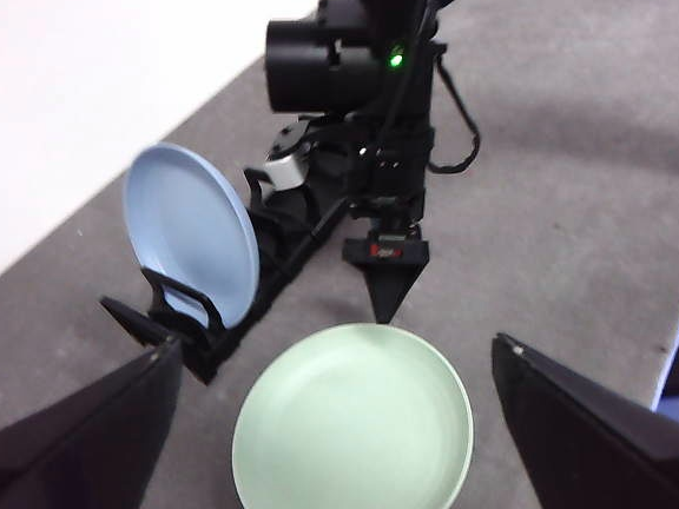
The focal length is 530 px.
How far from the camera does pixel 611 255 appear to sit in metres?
0.52

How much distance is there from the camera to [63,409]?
0.09 meters

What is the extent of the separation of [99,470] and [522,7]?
956 millimetres

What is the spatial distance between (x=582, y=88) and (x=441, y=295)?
0.36 metres

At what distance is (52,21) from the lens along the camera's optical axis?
71.6 centimetres

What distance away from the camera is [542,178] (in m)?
0.60

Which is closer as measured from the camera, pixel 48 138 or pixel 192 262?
pixel 192 262

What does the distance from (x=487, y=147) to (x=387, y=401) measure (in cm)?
35.3

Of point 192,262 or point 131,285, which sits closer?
point 192,262

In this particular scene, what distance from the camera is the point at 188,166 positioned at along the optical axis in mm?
522

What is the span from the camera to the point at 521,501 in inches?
15.70

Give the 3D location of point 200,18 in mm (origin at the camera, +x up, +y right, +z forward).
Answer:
(399, -233, 899)

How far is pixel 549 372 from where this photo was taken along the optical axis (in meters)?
0.11

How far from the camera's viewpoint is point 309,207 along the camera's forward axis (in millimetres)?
609

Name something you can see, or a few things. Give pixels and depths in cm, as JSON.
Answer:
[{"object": "green plate", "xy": [353, 428], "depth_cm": 46.7}]

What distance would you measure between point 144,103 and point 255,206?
13.60 inches

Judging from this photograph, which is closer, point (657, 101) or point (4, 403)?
point (4, 403)

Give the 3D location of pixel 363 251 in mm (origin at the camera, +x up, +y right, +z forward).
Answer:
(3, 21, 455)
